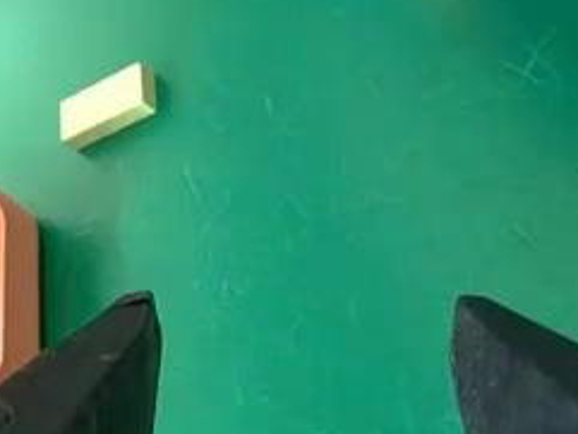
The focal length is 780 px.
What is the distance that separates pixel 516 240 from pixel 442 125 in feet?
0.210

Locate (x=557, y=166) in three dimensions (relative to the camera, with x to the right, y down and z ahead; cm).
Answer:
(10.5, -2.0, 31.3)

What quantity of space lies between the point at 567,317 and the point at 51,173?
0.305 metres

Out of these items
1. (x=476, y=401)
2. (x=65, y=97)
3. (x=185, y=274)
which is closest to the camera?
(x=476, y=401)

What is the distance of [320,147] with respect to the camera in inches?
14.66

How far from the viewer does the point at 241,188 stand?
1.270ft

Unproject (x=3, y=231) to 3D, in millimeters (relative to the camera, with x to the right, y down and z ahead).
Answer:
(-156, 8, 415)

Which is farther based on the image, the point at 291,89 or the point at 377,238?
the point at 291,89

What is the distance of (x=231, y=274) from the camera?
14.62 inches

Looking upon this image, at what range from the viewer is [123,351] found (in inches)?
3.32

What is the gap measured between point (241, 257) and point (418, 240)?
88 mm

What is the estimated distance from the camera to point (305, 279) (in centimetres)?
35.0

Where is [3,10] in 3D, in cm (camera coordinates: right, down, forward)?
(-21.1, -15.3, 55.5)

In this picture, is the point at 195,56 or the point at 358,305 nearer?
the point at 358,305

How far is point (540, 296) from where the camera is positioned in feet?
0.981

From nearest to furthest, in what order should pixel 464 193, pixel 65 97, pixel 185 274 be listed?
pixel 464 193
pixel 185 274
pixel 65 97

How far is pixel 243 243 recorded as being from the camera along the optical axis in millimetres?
374

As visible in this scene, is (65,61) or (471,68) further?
(65,61)

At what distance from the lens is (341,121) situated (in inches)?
14.65

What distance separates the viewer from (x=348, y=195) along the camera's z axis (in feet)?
1.166

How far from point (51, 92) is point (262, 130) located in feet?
0.574

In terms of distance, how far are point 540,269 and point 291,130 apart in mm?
140

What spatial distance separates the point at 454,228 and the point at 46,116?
28.2 centimetres
